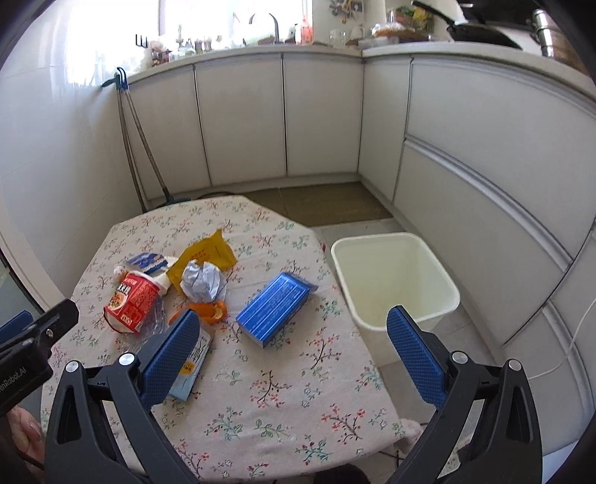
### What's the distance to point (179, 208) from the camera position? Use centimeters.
59.9 centimeters

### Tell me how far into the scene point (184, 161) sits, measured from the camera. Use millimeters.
1021 millimeters

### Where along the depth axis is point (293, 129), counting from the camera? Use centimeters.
104.1 centimeters

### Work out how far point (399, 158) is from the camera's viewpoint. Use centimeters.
82.2 centimeters

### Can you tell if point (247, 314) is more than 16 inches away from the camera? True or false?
false

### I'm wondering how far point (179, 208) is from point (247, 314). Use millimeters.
443 millimeters

